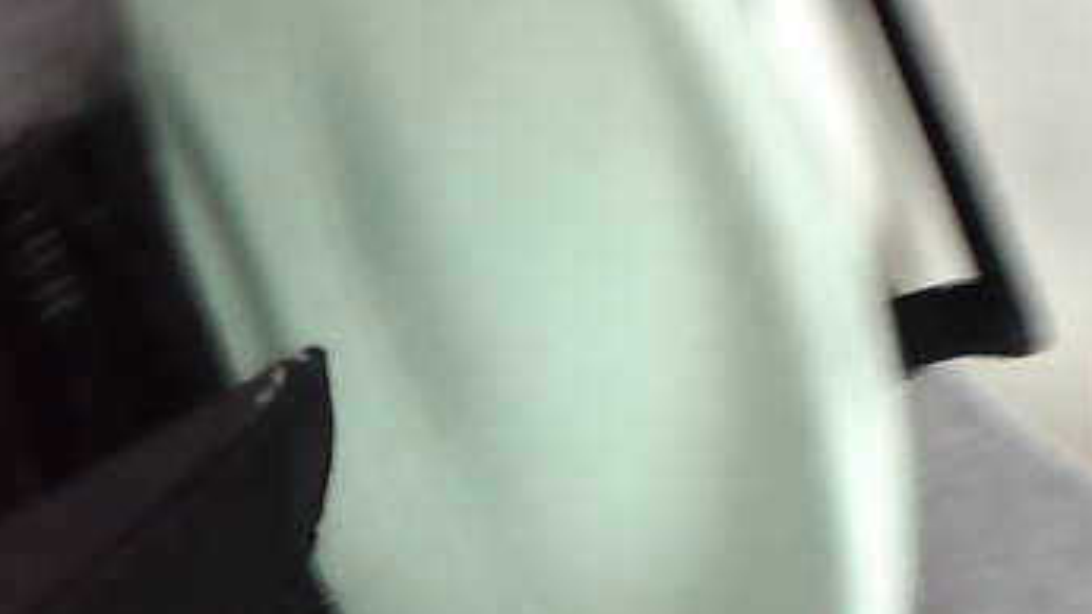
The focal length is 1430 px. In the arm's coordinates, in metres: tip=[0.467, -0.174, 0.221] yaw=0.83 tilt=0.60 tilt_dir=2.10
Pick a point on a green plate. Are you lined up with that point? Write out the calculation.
Green plate: pixel (479, 137)
Spot straight below the gripper: (610, 401)
Error right in the picture ≈ -0.021 m
Error up in the picture ≈ 0.041 m
Picture right, in the arm's axes = (cos(yaw), sin(yaw)) = (cos(0.83), sin(0.83)) = (0.675, 0.738)
Picture up, in the arm's axes = (-sin(yaw), cos(yaw)) = (-0.738, 0.675)
Move = error right · picture right + error up · picture up = -0.021 · (0.675, 0.738) + 0.041 · (-0.738, 0.675) = (-0.044, 0.012) m
Goal = tip + move = (0.467, -0.174) + (-0.044, 0.012) = (0.423, -0.162) m
Distance to move = √((-0.044)² + 0.012²) = 0.046 m
Lined up (within 0.02 m)? 0.046 ≥ 0.02, so no
